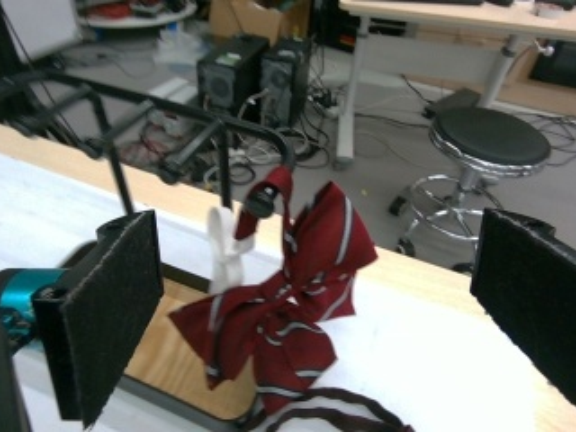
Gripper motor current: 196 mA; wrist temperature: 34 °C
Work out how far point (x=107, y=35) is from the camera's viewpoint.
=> Approximately 100.1 in.
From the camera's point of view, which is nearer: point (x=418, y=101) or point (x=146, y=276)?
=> Point (x=146, y=276), I think.
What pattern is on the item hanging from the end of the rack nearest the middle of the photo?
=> Diagonal stripes
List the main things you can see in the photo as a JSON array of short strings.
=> ["red striped bow tie", "black metal rack", "round stool", "black computer towers", "cables", "tables", "gripper jaws", "white object hanging on the rack", "teal object"]
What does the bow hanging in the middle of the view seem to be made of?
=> Fabric
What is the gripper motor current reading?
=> 196 mA
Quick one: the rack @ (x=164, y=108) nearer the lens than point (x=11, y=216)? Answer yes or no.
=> Yes.
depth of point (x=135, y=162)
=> Around 61.2 in.
